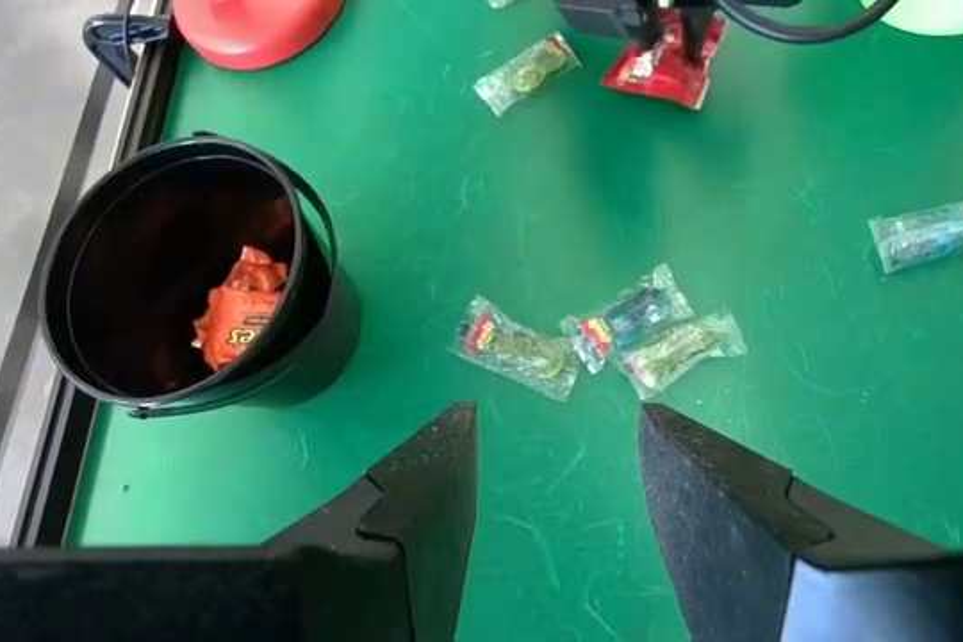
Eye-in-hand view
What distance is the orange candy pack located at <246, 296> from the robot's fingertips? Approximately 29.8 cm.
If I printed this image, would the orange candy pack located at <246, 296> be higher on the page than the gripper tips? Yes.
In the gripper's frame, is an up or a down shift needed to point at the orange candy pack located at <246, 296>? Down.
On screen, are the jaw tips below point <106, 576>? No.
